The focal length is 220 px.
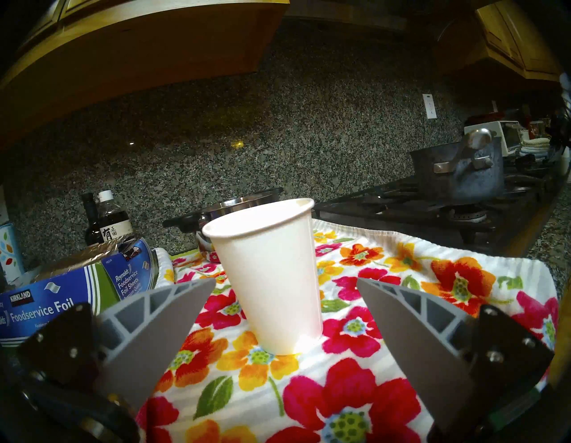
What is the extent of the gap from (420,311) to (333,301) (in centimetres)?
15.1

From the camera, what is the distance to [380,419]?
3.72 inches

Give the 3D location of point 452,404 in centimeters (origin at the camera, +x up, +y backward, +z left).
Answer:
(-5.3, -4.7, -4.9)

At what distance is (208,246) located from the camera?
1.347 feet

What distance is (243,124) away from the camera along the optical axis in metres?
0.608

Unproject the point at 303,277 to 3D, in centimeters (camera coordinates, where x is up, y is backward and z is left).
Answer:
(-3.7, -14.6, -1.3)

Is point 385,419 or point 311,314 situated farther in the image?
point 311,314

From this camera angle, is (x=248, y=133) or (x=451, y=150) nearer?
(x=451, y=150)

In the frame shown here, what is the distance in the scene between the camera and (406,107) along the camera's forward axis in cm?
80.9

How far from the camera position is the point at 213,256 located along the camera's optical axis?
1.361ft

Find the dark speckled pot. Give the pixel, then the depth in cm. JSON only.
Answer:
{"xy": [457, 174], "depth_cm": 28.6}

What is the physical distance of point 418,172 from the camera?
0.364 metres

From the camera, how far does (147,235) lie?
55.4 centimetres

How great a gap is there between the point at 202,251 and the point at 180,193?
0.233 m

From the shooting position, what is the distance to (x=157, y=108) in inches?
20.69

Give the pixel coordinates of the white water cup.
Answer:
(268, 272)

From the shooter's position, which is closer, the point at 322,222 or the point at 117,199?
the point at 322,222

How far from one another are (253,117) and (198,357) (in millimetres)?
611

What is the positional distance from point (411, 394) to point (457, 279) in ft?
0.378
